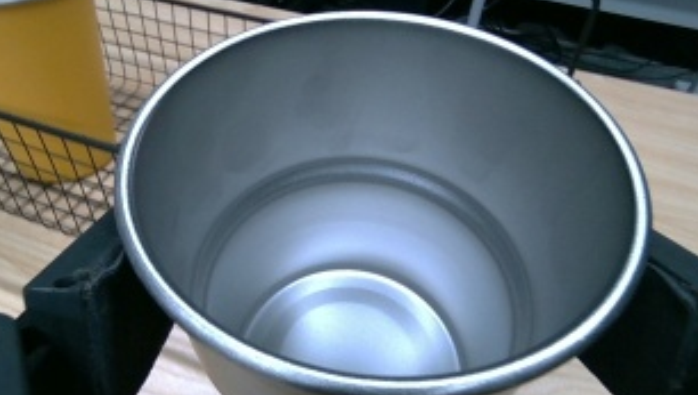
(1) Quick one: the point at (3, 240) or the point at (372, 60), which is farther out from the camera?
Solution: the point at (3, 240)
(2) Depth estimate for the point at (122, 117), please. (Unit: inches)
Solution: ~13.3in
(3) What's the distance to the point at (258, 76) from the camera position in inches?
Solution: ~3.6in
